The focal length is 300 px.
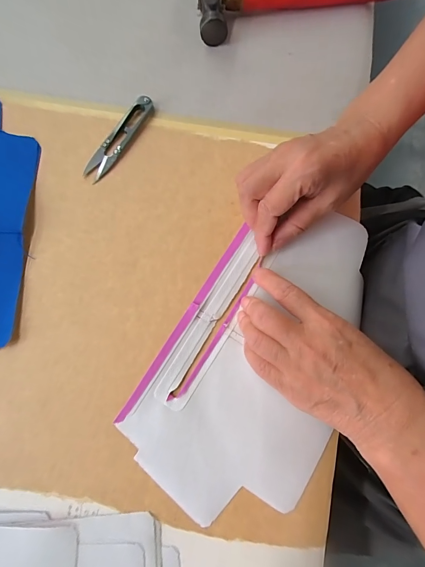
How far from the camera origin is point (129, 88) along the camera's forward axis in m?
0.323

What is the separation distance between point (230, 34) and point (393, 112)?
0.205 m

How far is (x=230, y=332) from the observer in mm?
276

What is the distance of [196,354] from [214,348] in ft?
0.055

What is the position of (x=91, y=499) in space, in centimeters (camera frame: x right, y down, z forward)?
(-10.3, 18.3, 25.4)

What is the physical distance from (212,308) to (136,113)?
8.59 inches

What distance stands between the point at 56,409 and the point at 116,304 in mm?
107

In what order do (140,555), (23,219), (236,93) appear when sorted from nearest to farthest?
(140,555)
(23,219)
(236,93)

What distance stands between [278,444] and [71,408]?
0.186 meters

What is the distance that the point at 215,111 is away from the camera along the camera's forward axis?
12.53 inches

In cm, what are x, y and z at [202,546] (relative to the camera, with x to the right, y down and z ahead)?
(-0.8, 21.6, 24.6)

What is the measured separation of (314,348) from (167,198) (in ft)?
0.652

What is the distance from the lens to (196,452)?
25.5 centimetres

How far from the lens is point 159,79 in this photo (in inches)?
12.78

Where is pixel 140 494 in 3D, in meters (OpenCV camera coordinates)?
(-0.061, 0.178, 0.254)

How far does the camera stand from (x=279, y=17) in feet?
1.096

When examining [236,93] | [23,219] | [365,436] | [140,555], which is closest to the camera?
[365,436]

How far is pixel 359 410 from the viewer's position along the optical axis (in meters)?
0.205

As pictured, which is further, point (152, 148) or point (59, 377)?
point (152, 148)

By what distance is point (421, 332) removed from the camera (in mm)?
210

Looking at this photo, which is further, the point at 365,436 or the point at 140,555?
the point at 140,555

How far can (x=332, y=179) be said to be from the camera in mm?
241

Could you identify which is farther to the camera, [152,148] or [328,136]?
[152,148]
